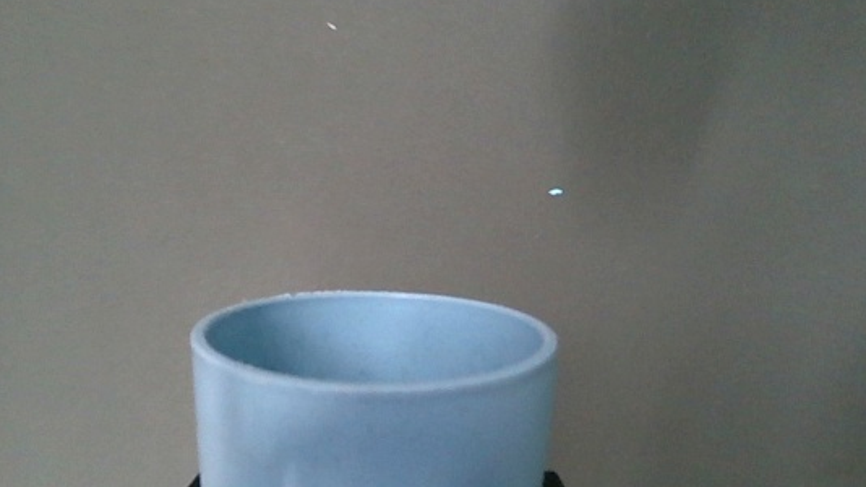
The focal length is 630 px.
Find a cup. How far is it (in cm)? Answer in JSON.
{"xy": [375, 422], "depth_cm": 9.7}
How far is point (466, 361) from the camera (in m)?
0.164
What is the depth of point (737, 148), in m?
0.357
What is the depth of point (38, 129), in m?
0.390
